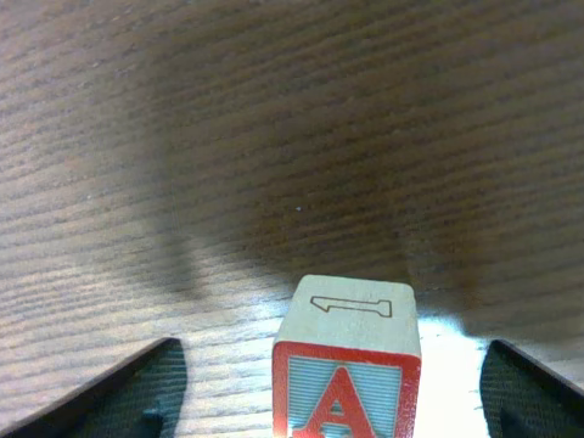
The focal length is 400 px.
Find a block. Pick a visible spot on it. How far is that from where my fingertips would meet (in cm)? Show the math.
Where the fingertips would meet: at (326, 359), depth ≈ 9.5 cm
Block: at (347, 354), depth ≈ 7.6 cm
Ahead = object depth - fingertip depth = 7.6 - 9.5 = -1.9 cm
Right of the fingertips ≈ 0.4 cm
Down from the fingertips ≈ -0.8 cm
Total distance = √(ahead² + right² + down²) = √((-1.9)² + 0.4² + (-0.8)²) = 2.1 cm
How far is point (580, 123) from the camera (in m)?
0.088
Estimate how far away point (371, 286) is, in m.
0.098
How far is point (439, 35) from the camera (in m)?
0.086
